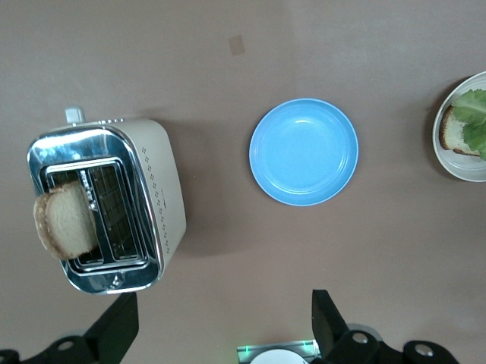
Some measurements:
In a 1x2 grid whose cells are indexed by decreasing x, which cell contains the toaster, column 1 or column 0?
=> column 1
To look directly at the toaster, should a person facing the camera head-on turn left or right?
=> right
